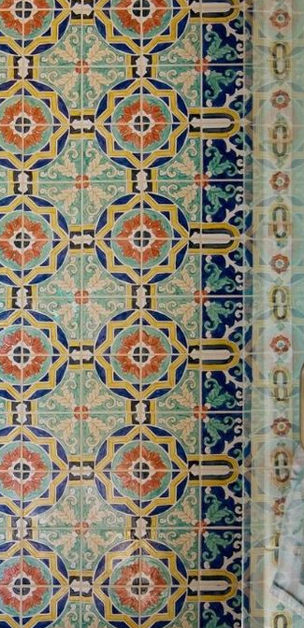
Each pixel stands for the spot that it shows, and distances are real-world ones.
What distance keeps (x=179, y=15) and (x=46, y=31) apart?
0.36 meters

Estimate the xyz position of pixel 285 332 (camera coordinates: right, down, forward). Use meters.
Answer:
(0.24, 0.03, 2.16)

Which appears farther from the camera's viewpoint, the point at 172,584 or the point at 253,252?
the point at 172,584

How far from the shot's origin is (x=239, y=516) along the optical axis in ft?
10.7

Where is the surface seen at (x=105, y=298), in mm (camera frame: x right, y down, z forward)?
(-128, -42, 3233)

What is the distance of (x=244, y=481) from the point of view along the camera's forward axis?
8.23ft

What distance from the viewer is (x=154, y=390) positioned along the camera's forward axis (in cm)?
324

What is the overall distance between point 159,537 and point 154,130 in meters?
1.12

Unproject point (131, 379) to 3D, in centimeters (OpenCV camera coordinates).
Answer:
(-6, 18, 324)

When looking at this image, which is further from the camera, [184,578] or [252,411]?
[184,578]

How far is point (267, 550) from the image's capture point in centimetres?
223

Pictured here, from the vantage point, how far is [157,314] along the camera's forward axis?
3243 millimetres

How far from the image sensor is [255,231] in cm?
235

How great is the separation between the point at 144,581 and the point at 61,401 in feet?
1.81

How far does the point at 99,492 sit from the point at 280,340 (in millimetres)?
1199

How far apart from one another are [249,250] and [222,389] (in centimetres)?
58

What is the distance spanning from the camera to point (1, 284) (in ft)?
10.4

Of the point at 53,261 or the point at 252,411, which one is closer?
the point at 252,411

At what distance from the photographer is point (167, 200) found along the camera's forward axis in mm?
3231

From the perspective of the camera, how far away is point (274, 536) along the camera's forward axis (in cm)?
219

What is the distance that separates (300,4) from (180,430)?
1.47 m
